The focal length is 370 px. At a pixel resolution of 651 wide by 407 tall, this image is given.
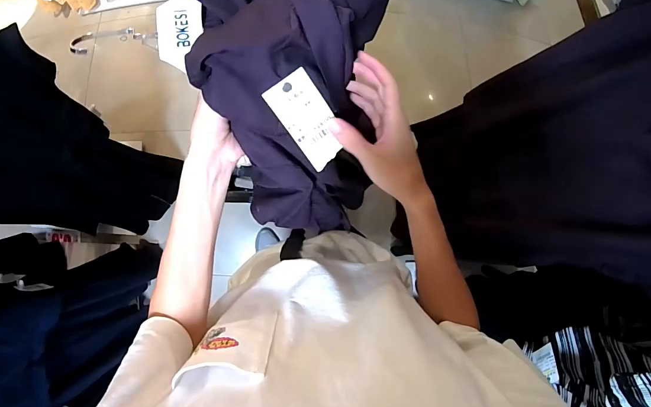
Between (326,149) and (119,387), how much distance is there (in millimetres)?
294

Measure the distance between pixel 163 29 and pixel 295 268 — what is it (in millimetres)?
311

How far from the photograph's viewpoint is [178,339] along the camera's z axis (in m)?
0.341

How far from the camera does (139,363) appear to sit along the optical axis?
0.922ft

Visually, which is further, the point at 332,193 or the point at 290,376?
the point at 332,193

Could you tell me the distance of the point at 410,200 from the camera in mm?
353

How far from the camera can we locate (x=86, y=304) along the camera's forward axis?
0.693m

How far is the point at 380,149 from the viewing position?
13.42 inches

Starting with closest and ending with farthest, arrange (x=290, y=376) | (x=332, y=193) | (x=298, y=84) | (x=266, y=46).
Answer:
(x=290, y=376), (x=266, y=46), (x=298, y=84), (x=332, y=193)

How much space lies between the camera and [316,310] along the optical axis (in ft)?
1.180

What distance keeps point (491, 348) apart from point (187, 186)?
35.3cm

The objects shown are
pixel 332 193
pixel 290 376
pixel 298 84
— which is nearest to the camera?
pixel 290 376

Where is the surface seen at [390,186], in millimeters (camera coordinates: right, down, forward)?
(63, -17, 351)

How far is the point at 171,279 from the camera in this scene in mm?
364

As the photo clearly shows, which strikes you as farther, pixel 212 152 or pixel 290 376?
pixel 212 152

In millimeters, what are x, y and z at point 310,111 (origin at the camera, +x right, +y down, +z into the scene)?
(-13, -87, 337)

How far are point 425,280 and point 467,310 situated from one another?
72 mm

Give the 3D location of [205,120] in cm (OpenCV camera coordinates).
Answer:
(-11.6, -8.3, 33.7)

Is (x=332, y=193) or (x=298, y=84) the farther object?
(x=332, y=193)

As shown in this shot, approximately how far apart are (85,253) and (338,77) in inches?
57.96

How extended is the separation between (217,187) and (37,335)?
1.780ft

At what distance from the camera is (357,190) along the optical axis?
500 millimetres

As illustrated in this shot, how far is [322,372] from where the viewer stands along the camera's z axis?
27.1 centimetres
